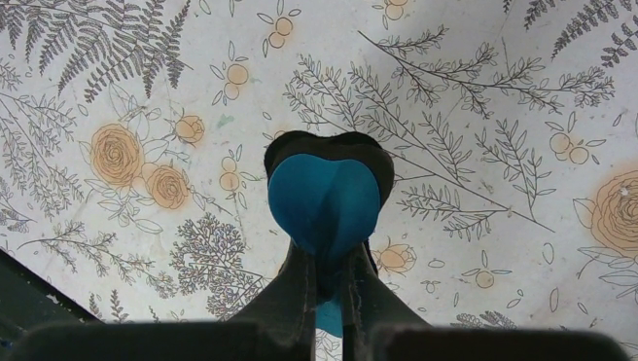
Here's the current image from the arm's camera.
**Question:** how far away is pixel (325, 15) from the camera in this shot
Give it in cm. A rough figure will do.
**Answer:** 22

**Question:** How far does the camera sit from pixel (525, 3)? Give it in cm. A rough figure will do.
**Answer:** 19

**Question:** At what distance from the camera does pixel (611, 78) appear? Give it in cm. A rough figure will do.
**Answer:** 19

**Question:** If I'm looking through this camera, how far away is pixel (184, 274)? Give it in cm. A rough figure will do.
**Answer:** 27

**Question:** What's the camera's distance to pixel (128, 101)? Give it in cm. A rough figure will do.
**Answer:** 26

